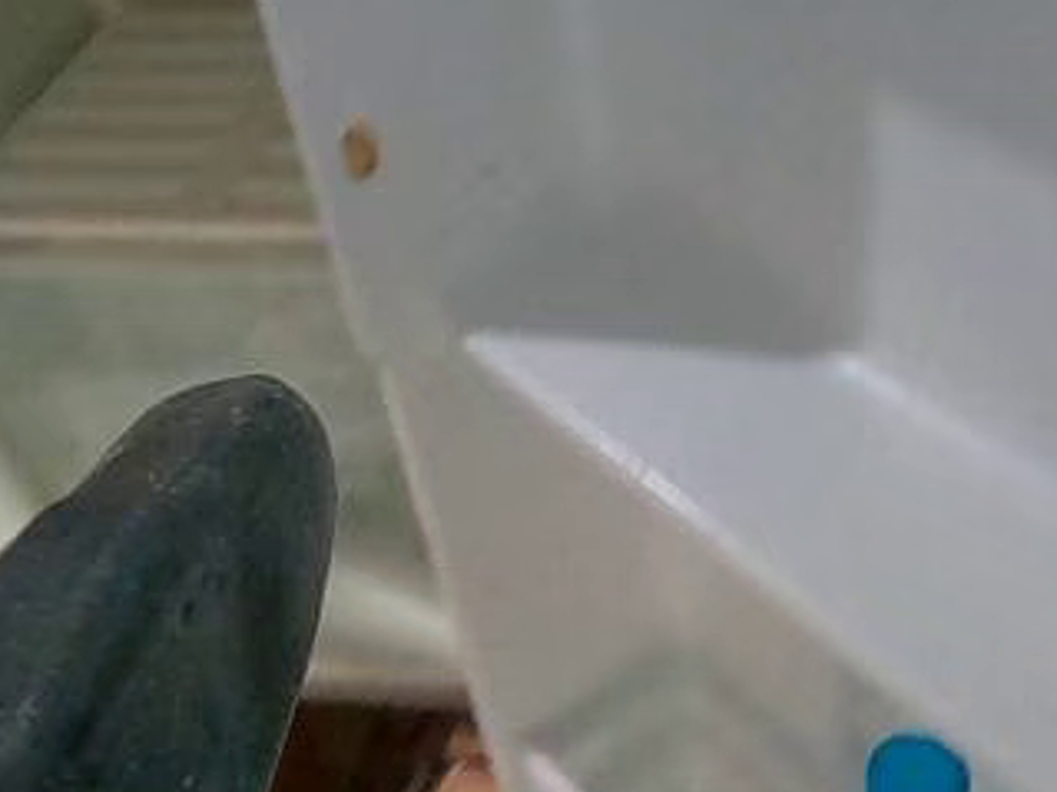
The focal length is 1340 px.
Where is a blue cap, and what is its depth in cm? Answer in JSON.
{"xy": [912, 770], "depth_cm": 38.6}
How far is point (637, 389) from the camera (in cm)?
36.1
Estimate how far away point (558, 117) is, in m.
0.37
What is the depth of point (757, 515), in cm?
32.4
